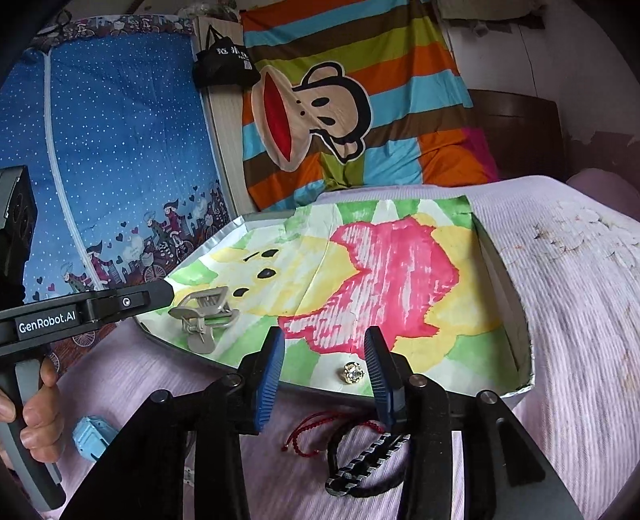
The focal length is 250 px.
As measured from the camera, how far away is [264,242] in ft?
1.151

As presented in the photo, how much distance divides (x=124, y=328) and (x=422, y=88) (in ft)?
4.801

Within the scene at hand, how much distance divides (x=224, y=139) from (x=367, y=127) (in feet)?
2.499

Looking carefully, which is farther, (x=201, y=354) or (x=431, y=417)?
(x=201, y=354)

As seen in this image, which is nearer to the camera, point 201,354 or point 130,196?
point 201,354

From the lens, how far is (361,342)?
0.590 ft

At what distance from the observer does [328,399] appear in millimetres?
132

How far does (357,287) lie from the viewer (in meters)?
0.238

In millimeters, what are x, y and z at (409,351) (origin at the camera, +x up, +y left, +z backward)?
(-66, -66, -165)

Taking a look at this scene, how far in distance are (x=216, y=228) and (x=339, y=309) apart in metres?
1.039

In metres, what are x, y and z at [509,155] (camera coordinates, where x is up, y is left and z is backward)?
(0.611, -1.079, -1.019)

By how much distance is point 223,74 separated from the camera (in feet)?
2.893

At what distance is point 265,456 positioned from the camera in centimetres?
11.2

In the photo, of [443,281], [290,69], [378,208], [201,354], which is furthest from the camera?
[290,69]

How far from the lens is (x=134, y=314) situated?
0.122m

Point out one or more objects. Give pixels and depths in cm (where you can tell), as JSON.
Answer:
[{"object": "earring", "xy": [354, 371], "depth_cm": 15.8}, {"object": "thin red cord bracelet", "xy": [293, 439]}, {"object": "small light blue clip", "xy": [91, 435]}]

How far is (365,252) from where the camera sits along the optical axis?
28.3 cm

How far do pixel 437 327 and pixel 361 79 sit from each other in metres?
1.449
